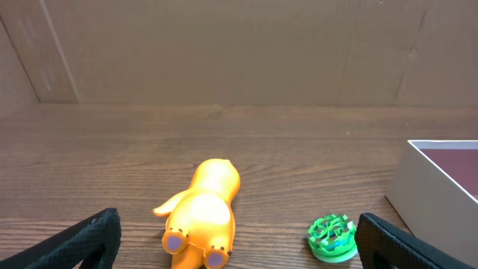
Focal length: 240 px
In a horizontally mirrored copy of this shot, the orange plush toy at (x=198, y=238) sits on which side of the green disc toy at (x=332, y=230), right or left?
Right

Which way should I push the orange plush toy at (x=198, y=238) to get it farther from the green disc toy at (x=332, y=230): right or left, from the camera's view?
Left

